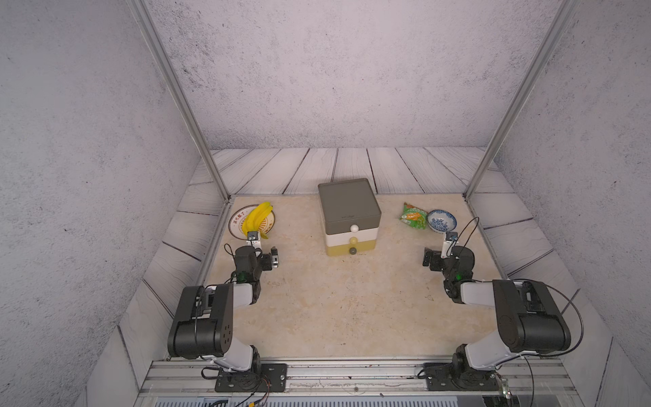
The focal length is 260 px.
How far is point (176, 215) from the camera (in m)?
0.88
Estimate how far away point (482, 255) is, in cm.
103.1
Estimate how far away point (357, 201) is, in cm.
92.8
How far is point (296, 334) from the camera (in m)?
0.83
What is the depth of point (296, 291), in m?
0.93
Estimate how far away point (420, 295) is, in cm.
91.4
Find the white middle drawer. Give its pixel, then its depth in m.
(364, 235), 0.945 m
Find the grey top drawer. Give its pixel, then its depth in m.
(348, 206), 0.911 m
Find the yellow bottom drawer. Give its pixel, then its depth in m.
(353, 248), 0.998 m
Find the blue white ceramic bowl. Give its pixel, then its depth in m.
(438, 220), 1.117 m
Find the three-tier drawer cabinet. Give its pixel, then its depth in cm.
(350, 210), 89.6 cm
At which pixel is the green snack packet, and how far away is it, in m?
(414, 216), 1.083 m
